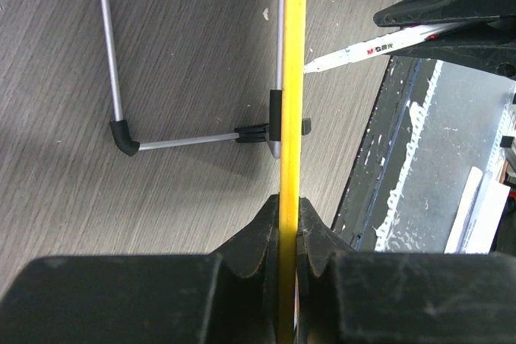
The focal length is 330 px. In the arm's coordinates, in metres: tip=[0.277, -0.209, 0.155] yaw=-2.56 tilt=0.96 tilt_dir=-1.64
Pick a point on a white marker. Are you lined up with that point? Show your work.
White marker: at (407, 36)
Where the gripper would land if it went straight down: (169, 164)
Offset right in the picture ≈ 0.084 m
Offset up in the picture ≈ 0.084 m
Picture right, in the arm's axes = (cos(yaw), sin(yaw)) = (cos(-2.56), sin(-2.56)) = (-0.836, -0.549)
Picture up, in the arm's axes = (-sin(yaw), cos(yaw)) = (0.549, -0.836)
Move = offset right * picture right + offset up * picture up = 0.084 * (-0.836, -0.549) + 0.084 * (0.549, -0.836) = (-0.024, -0.116) m
Target = tip + move = (0.277, -0.209) + (-0.024, -0.116) = (0.253, -0.325) m
Distance to move = sqrt((-0.024)^2 + (-0.116)^2) = 0.118 m
Lined up (within 0.02 m)? 0.118 >= 0.02, so no
